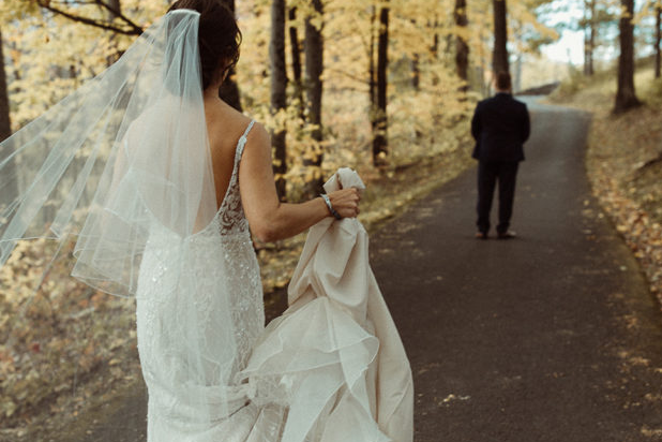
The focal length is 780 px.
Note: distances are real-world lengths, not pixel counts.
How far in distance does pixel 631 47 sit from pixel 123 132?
79.5ft

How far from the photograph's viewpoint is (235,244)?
3.06 meters

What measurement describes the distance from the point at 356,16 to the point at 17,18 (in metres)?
12.1

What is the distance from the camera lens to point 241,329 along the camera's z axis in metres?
3.09

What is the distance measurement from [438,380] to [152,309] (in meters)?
3.50

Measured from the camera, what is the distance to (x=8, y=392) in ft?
12.2

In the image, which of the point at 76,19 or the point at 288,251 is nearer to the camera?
the point at 76,19

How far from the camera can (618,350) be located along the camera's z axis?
6.51 meters

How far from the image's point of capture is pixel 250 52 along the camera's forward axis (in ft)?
54.8

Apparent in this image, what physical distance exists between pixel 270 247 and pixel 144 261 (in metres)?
8.96

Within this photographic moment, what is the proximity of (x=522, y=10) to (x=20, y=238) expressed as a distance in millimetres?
22942

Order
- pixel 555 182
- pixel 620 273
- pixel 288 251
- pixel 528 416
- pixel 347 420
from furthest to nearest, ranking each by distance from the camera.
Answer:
pixel 555 182 → pixel 288 251 → pixel 620 273 → pixel 528 416 → pixel 347 420

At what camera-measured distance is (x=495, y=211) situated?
1322 cm

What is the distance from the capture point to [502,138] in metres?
10.6

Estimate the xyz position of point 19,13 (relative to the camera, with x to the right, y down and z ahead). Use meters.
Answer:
(-3.12, -2.07, 7.86)

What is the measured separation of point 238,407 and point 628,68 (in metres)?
25.3

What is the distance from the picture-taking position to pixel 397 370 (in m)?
3.17

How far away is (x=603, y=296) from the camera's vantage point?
8.00 meters

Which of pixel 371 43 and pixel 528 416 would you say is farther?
pixel 371 43

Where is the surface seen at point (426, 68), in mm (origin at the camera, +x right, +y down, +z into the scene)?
(2765, -4408, 23052)

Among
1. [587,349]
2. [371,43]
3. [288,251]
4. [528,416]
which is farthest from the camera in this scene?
[371,43]

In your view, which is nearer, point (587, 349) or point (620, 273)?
point (587, 349)

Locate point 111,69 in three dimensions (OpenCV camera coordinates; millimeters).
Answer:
(-883, -609, 3163)
